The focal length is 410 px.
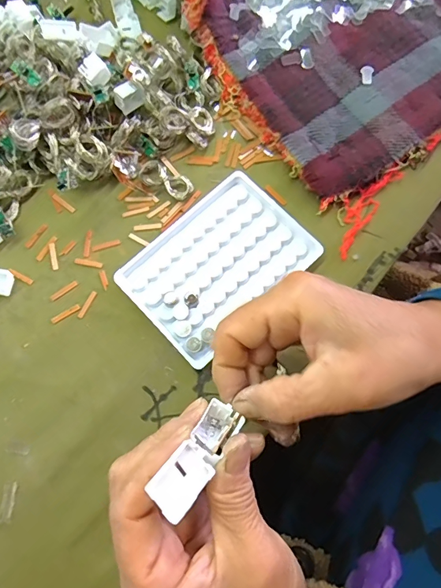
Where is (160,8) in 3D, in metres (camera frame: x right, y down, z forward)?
(-0.055, -0.259, 0.375)

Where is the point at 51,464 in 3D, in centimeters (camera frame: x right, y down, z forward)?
(-11.4, 11.4, 27.7)

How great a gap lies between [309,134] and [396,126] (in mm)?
69

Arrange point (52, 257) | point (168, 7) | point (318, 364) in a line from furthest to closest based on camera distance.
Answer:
point (168, 7)
point (52, 257)
point (318, 364)

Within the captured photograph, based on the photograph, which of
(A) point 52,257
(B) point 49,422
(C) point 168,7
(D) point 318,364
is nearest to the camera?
(D) point 318,364

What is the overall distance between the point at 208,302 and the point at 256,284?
38 mm

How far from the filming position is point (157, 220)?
1.060 feet

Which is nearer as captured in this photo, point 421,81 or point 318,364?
point 318,364

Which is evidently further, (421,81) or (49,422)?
(421,81)

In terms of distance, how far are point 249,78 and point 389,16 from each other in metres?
0.14

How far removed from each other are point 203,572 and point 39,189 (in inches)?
11.33

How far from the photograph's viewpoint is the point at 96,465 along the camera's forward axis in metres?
0.28

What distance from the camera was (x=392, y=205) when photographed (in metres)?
0.33

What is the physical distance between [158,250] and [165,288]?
0.101 feet

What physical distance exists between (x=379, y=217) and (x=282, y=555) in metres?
0.24

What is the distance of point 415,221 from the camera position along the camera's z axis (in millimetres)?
323

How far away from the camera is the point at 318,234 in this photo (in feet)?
1.04

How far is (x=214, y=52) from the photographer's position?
1.123 feet

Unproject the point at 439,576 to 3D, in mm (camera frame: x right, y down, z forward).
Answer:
(113, 145, 213)

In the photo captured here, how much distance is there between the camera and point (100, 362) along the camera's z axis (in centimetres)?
29.4

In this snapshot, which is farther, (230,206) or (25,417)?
(230,206)

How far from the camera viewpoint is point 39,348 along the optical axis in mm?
294

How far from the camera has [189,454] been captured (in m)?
0.18
